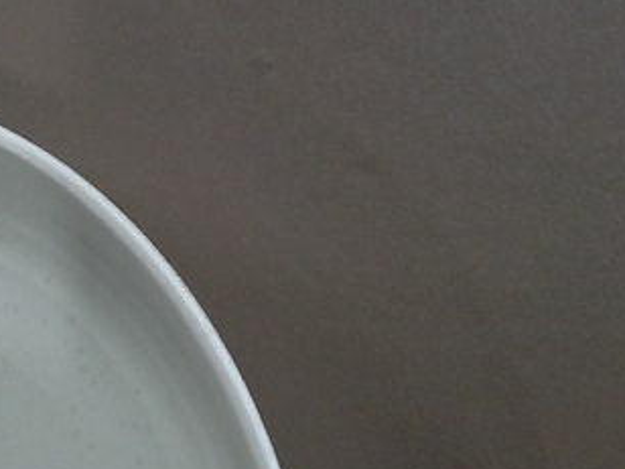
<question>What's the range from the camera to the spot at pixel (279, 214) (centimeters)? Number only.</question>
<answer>17.4</answer>
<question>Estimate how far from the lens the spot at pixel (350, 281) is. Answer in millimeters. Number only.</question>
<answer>170</answer>
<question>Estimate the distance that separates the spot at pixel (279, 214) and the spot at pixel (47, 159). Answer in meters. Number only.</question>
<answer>0.044</answer>
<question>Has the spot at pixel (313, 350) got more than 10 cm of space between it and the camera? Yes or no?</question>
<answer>yes</answer>
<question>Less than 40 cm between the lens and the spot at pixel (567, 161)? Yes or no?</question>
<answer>yes</answer>
